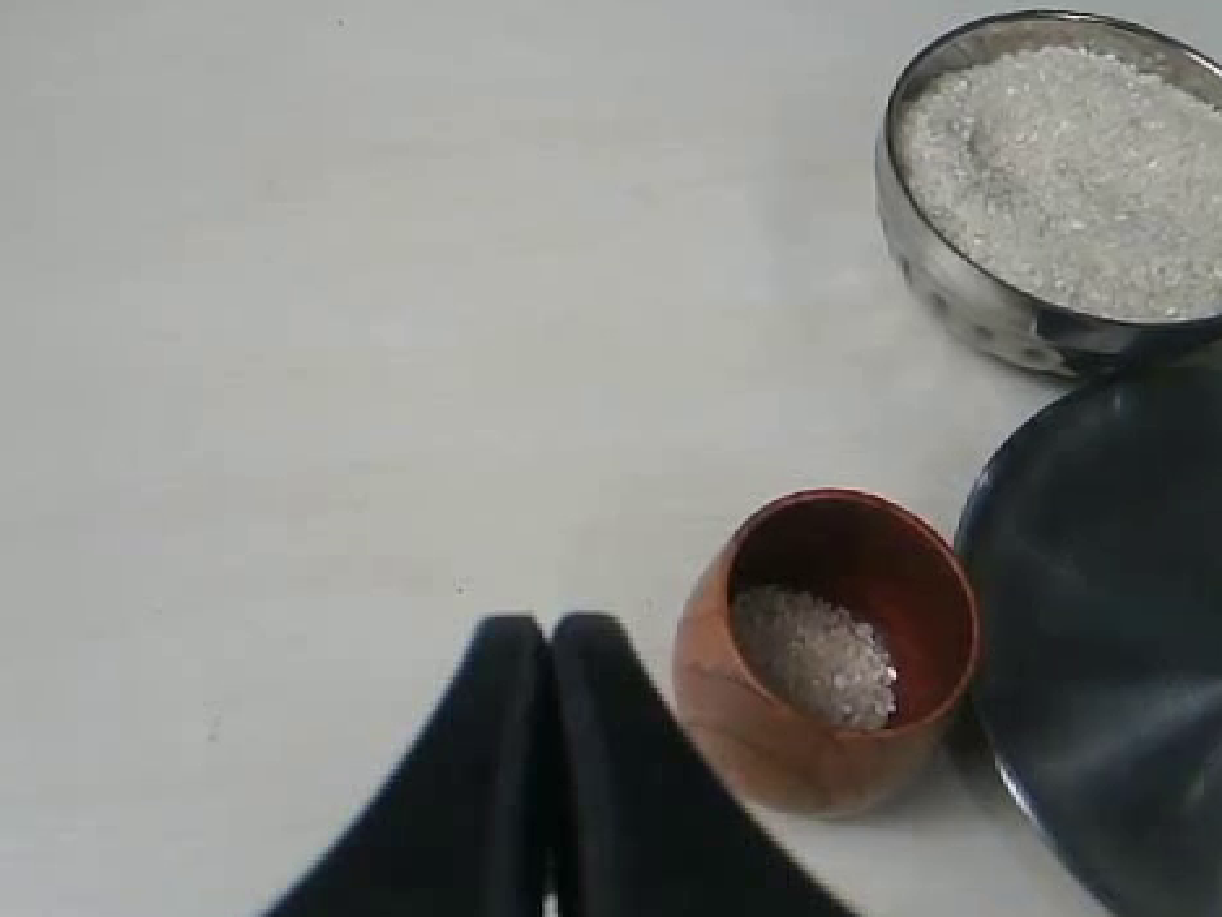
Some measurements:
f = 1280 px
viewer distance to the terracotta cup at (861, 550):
35.5 cm
